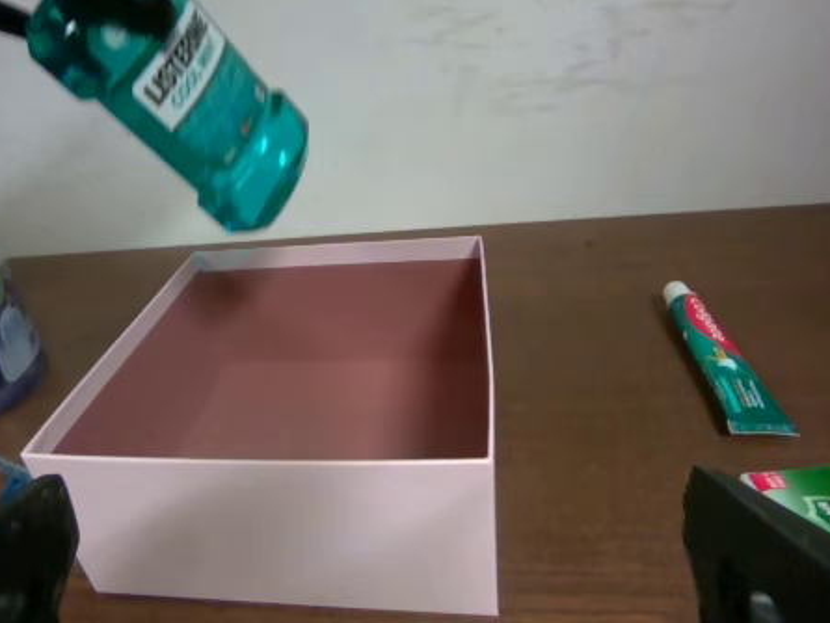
Q1. Would moving the gripper left take it away from the teal bottle?
A1. No

Q2. After the gripper moves 30 cm in its pointing direction, are the fingertips beyond the point level with the teal bottle?
A2. Yes

